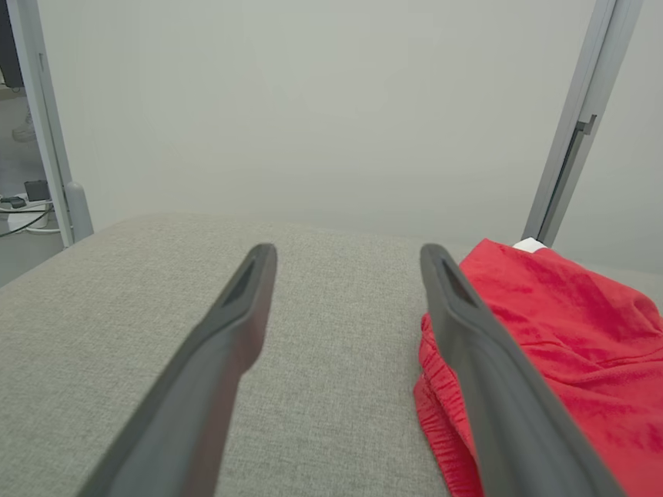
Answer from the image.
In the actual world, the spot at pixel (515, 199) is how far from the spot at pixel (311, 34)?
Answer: 48 centimeters
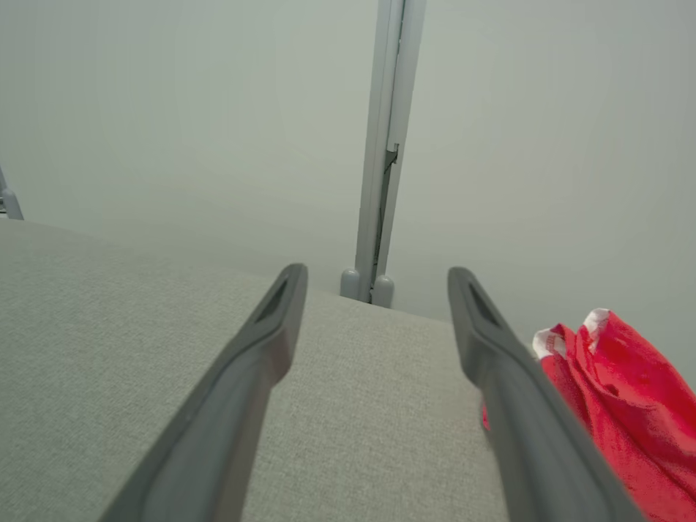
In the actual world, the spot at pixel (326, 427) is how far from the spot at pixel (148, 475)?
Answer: 24 centimeters
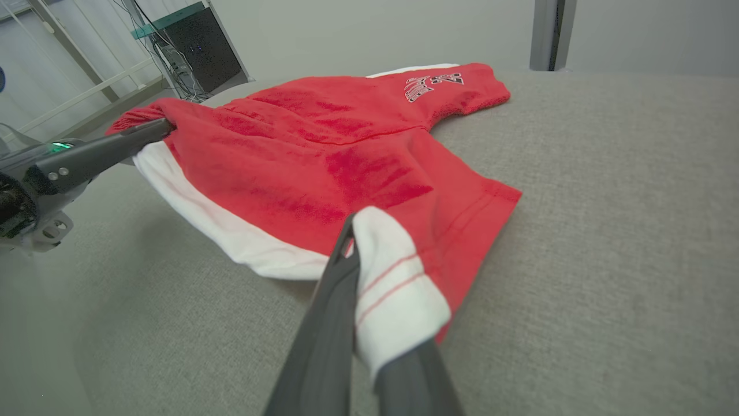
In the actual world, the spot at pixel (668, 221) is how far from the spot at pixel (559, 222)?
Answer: 5 centimeters
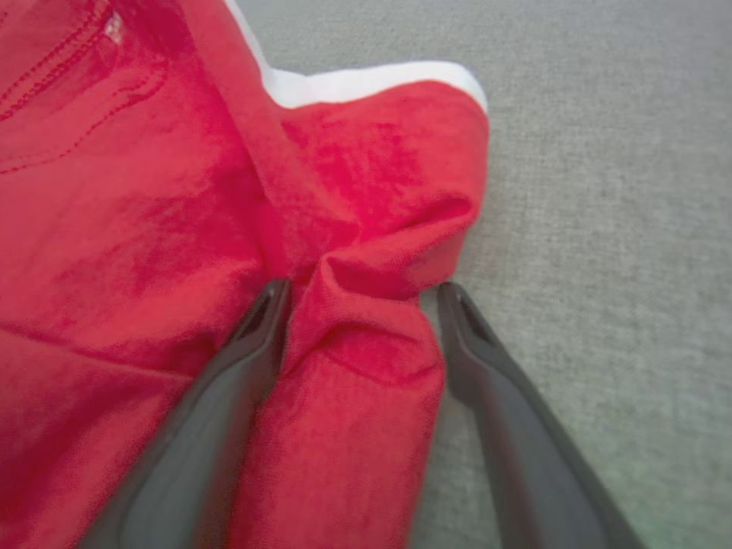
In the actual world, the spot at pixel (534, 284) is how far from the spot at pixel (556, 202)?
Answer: 3 centimeters
